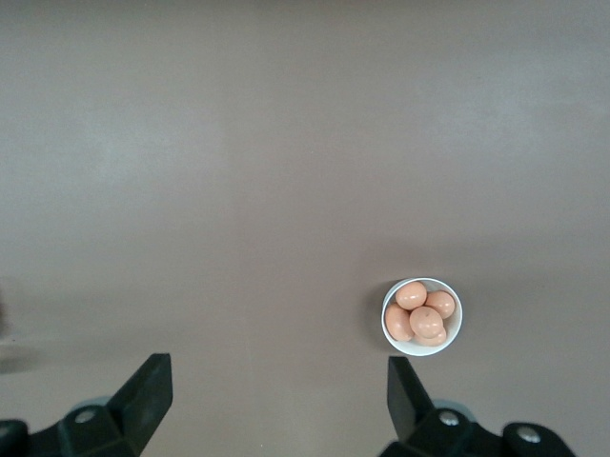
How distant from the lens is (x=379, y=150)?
54.4 cm

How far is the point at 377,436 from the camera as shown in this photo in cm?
60.4

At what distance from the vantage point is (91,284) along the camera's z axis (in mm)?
564

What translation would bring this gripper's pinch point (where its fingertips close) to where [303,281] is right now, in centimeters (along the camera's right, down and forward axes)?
(0.5, 1.9, 40.5)

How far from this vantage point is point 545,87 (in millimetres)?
535

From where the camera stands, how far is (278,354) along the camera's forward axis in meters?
0.583

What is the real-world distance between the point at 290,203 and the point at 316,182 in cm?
5.0

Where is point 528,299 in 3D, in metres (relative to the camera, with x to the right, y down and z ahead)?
(0.349, 0.110, 0.578)

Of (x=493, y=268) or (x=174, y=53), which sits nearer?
(x=174, y=53)

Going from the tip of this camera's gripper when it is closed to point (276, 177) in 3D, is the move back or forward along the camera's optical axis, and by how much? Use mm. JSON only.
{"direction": "forward", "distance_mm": 383}

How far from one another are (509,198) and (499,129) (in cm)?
10.4

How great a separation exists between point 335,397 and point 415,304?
20.8 centimetres

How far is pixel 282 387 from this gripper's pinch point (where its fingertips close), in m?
0.469

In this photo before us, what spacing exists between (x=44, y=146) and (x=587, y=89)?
2.626 ft

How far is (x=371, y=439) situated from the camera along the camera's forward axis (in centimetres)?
60.5

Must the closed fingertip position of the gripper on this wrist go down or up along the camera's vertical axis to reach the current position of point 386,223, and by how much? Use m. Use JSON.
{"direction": "up", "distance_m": 0.070}

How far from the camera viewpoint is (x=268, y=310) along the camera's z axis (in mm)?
574

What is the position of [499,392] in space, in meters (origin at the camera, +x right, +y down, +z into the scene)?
(0.315, 0.266, 0.597)

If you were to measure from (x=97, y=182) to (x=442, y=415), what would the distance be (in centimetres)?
57.4

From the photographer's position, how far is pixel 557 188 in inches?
21.85

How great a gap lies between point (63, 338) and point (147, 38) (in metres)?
0.473

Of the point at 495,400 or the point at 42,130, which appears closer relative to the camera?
the point at 42,130

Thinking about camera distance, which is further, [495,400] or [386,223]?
[495,400]

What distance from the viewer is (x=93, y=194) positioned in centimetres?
54.5

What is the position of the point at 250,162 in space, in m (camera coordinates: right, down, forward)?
(-0.084, -0.100, 0.543)
